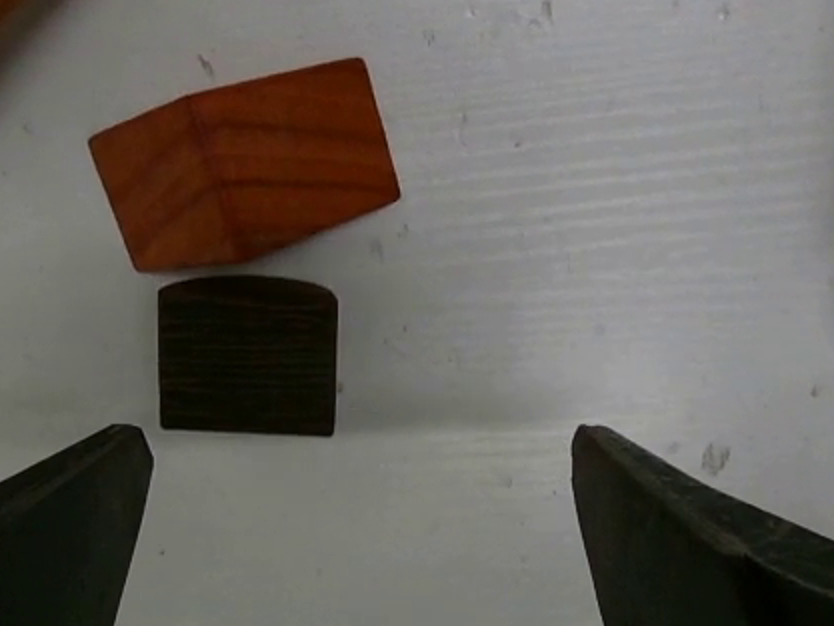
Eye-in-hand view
Q1. Would cropping away the right half of the photo leave the orange-brown block at [227, 175] in it?
A1. Yes.

Q2. Which vertical edge of the frame is not the closest one to the dark block at [245, 343], left or right?
A2. Right.

